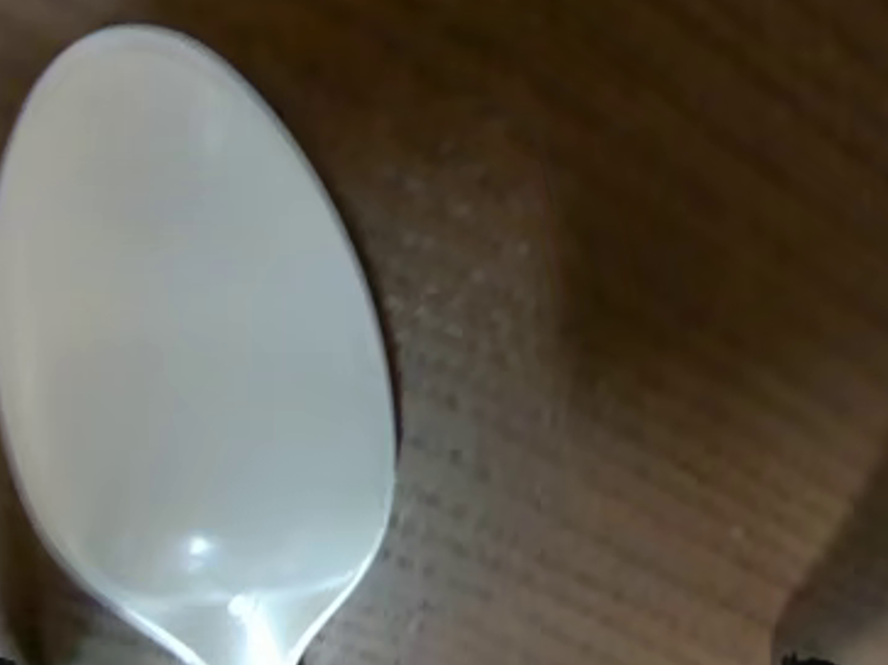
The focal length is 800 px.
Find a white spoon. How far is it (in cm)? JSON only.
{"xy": [184, 350], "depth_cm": 7.3}
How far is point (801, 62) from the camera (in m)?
0.063
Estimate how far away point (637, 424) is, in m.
0.080
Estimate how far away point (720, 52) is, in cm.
6.3
